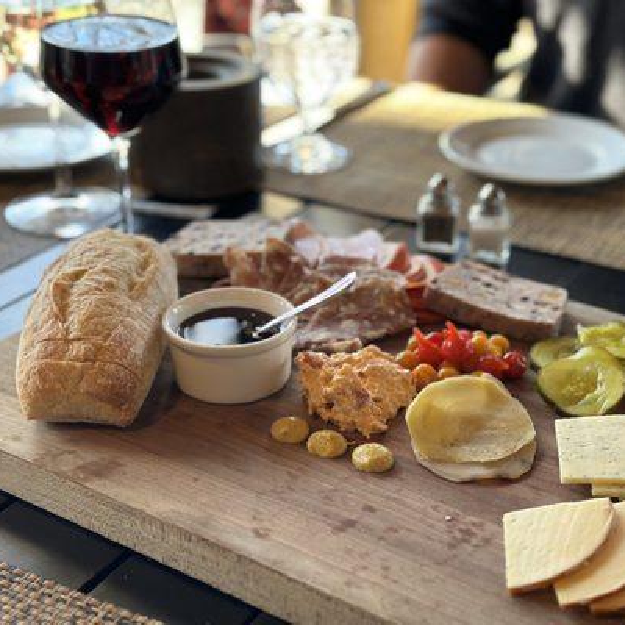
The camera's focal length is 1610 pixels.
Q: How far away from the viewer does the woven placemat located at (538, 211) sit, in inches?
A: It's about 49.5 in away.
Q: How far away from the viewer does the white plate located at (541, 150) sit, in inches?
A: It's about 53.4 in away.
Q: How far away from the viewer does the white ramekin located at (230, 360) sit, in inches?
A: It's about 37.5 in away.
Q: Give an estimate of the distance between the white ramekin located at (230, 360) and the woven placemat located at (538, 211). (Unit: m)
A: I get 0.385 m.
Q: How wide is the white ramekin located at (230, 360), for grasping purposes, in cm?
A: Around 6.9 cm, I'd say.
